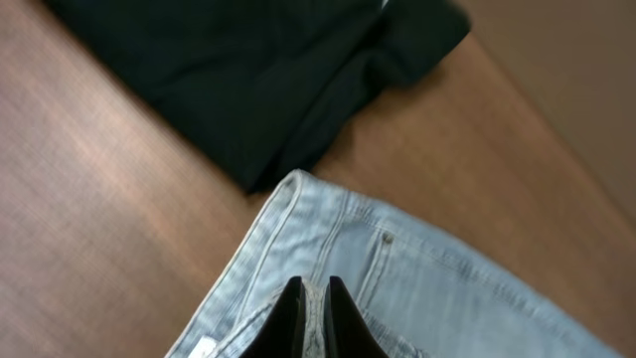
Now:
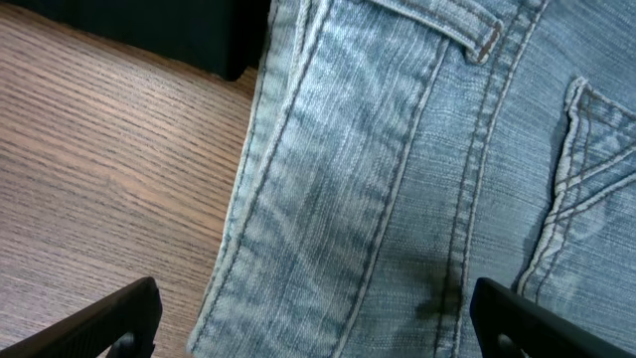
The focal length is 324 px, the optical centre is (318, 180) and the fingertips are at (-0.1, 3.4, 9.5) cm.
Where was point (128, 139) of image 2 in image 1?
[170, 196]
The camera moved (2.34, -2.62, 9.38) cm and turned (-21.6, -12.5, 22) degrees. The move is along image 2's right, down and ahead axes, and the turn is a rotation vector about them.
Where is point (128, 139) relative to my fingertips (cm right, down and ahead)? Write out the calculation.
Same point in image 1: (170, 196)
Lens distortion: small
Without the rotation = (170, 196) rotated by (21.6, 12.5, -22) degrees = (238, 116)
Parallax in x = 238 - 128 = 110 px
Pixels from centre = 238 - 318 = -80 px
Depth = (focal length × move right - pixels from centre × move ahead) / parallax = (324 × 2.34 - (-80) × 9.38) / 110 = (758.16 - (-750.4)) / 110 = 1508.56 / 110 = 13.7 cm
Right of the camera = (x - centre x) × depth / focal length = (128 - 318) × 13.7 / 324 = -8.0 cm
Down from the camera = (y - centre y) × depth / focal length = (139 - 180) × 13.7 / 324 = -1.7 cm
Offset = (right, down, depth) - fingertips = (-8.0, -1.7, 13.7) - (-0.1, 3.4, 9.5) = (-7.9, -5.1, 4.2) cm
Between the fingers? no
